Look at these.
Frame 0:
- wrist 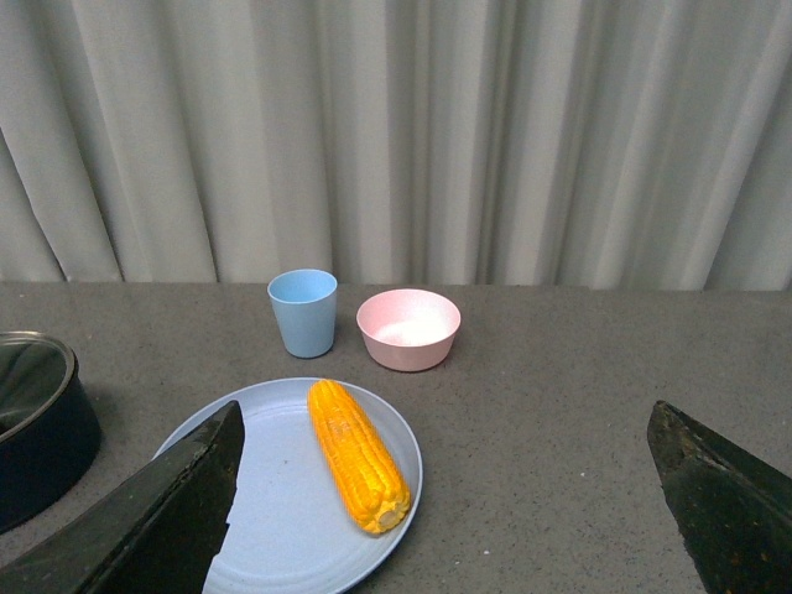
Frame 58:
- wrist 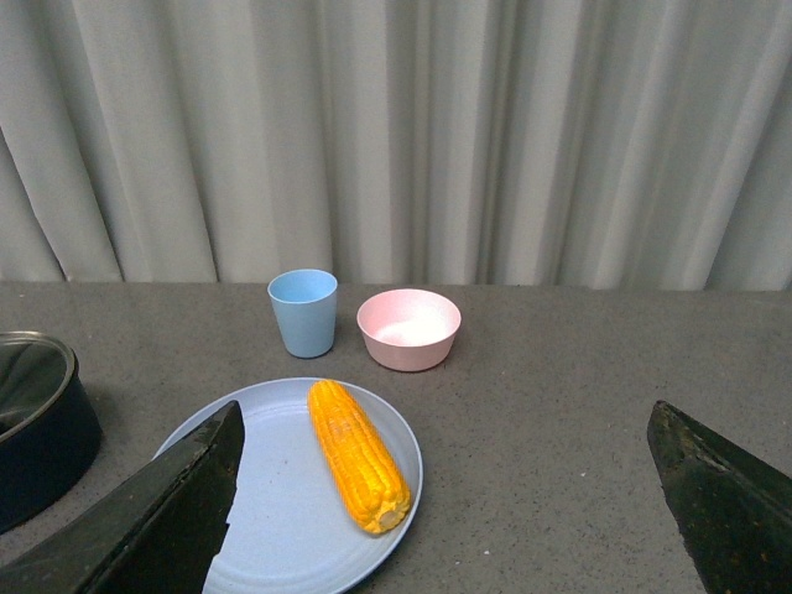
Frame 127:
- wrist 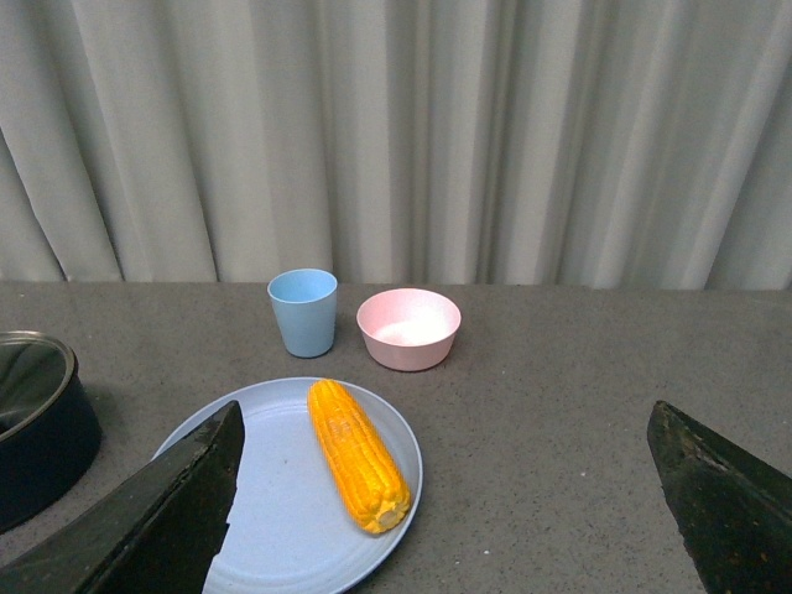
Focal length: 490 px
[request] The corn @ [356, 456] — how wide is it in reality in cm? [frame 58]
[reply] 4.8
